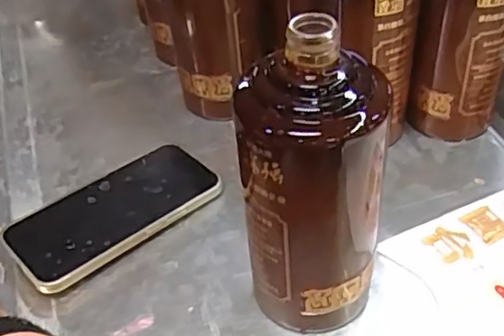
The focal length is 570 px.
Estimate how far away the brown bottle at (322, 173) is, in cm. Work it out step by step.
Endpoints: (313, 12), (313, 333)
Real size ≈ 18.1 cm
Apparent size = 333 − 12 = 321 px
Distance from the camera = focal length × real size ÷ apparent size = 570 × 18.1 ÷ 321 = 32.1 cm
